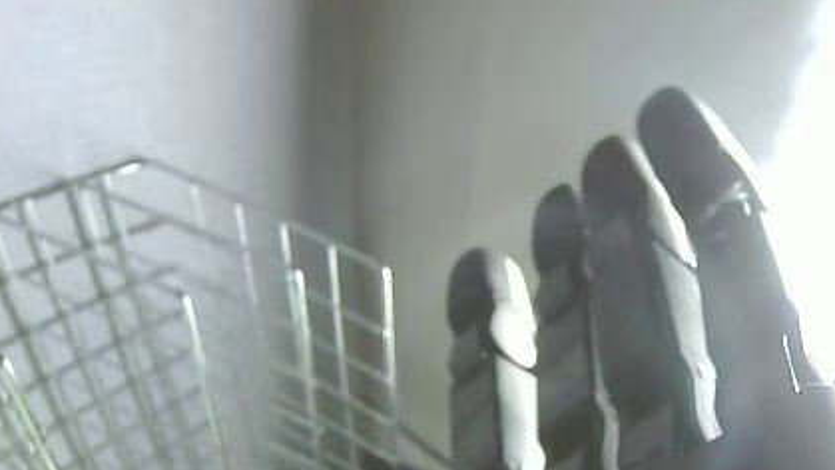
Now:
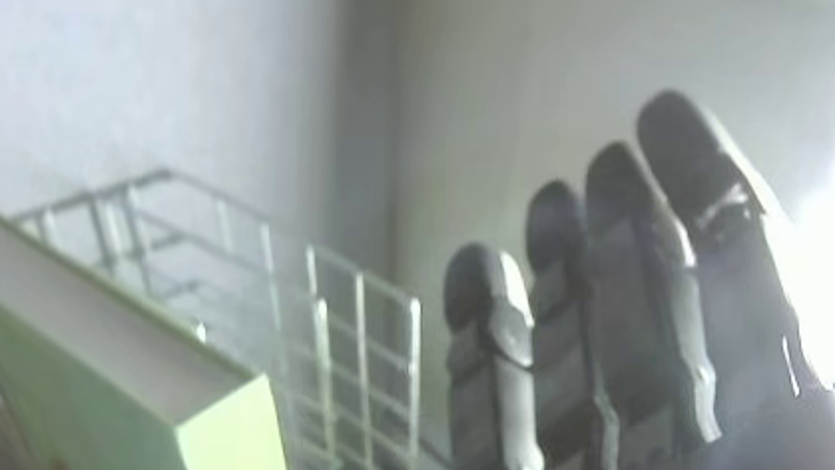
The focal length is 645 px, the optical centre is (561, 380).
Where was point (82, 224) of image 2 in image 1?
[60, 210]
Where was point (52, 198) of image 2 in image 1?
[31, 186]
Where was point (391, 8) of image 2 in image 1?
out of view
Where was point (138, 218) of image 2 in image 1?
[114, 203]
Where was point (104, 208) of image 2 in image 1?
[81, 194]
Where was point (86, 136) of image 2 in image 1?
[63, 124]
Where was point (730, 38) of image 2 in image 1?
[675, 17]
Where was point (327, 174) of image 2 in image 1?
[296, 159]
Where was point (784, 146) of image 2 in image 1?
[730, 118]
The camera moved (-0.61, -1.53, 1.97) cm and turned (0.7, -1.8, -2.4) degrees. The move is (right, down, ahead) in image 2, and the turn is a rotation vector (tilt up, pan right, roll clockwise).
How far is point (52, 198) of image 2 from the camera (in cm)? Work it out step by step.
Match in image 1: (31, 186)
Lens distortion: small
With the camera's turn undone = (31, 186) rotated by (-0.7, 1.8, 2.4) degrees = (74, 178)
Disparity in x = 74 - 52 = 22 px
Pixels from centre = 74 - 561 = -487 px
Depth = (focal length * move right - pixels from centre * move ahead) / disparity = (645 * (-0.61) - (-487) * 1.97) / 22 = (-393.45 - (-959.39)) / 22 = 565.94 / 22 = 25.7 cm
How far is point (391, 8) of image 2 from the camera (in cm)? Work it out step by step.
Match in image 1: out of view, so can't triangulate
Estimated depth ≈ 37.9 cm
